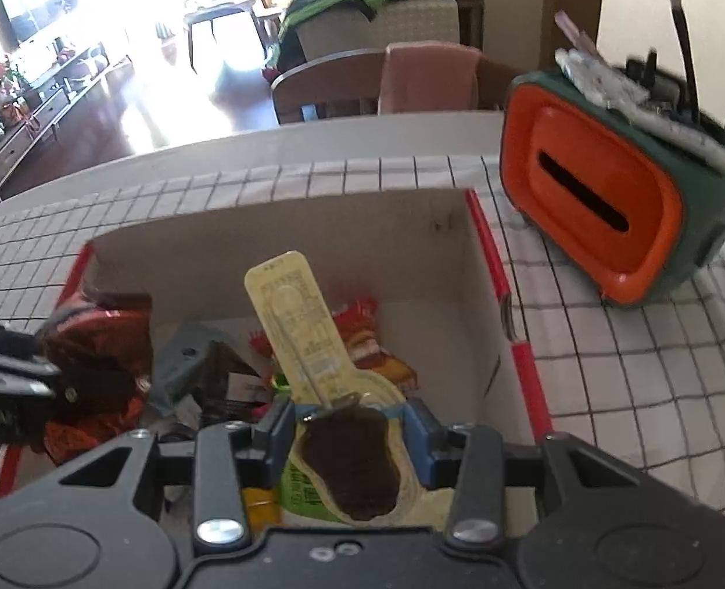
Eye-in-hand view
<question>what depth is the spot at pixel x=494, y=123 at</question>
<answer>That's 517mm.</answer>
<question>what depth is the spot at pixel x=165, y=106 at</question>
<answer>That's 2595mm.</answer>
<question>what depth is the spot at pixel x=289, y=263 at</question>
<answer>That's 150mm.</answer>
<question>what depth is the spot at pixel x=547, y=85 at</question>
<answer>That's 277mm.</answer>
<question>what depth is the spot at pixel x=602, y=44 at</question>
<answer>That's 806mm.</answer>
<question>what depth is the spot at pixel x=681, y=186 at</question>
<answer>That's 202mm.</answer>
